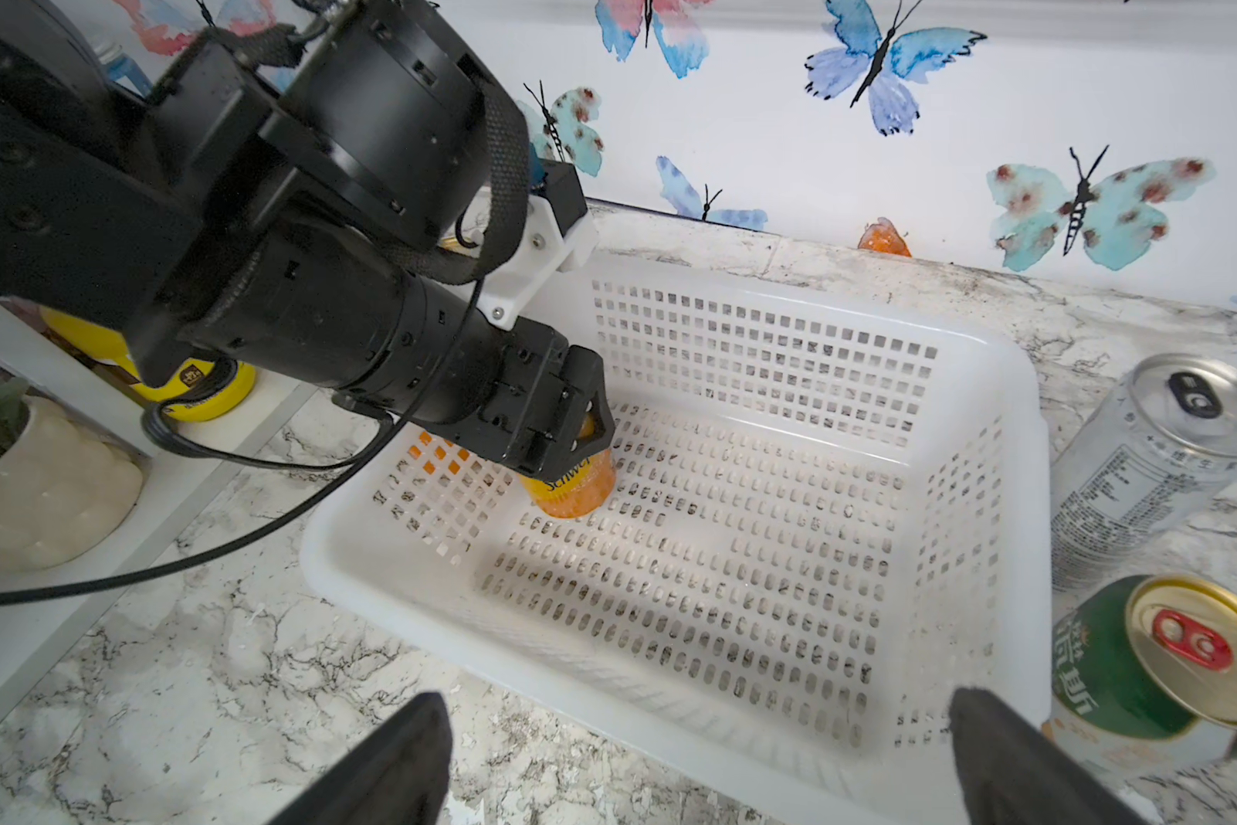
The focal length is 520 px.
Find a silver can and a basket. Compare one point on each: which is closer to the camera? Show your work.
Silver can: at (1186, 422), depth ≈ 22.1 cm
Basket: at (804, 573), depth ≈ 34.4 cm
Comparison: 22.1 < 34.4
Answer: silver can
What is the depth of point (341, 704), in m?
0.321
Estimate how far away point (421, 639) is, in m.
0.233
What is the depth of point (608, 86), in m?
0.550
